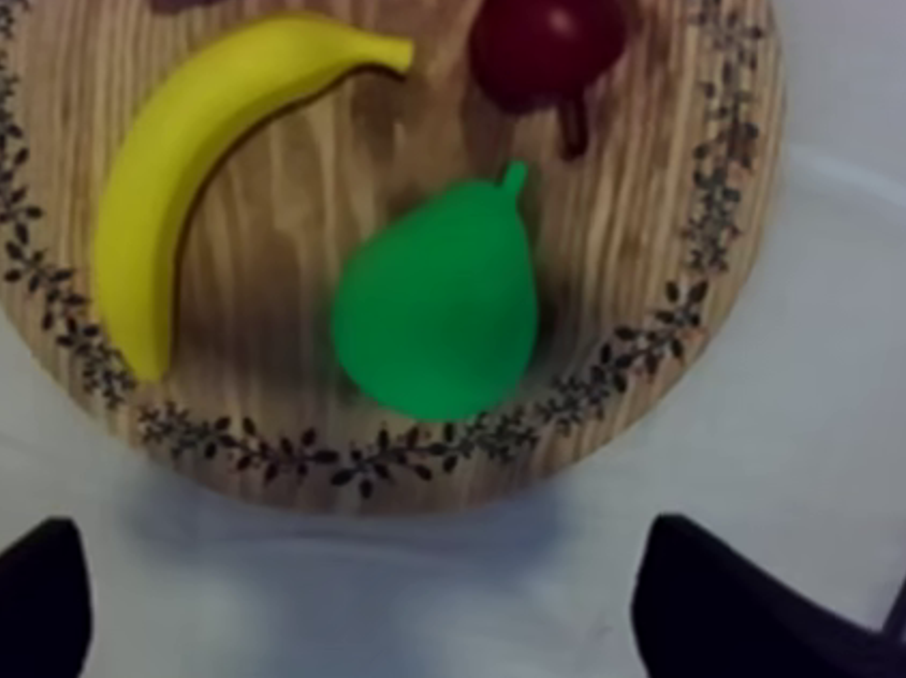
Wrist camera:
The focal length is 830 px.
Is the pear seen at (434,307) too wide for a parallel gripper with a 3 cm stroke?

Yes.

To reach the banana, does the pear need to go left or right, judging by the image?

Left.

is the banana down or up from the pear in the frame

Up.

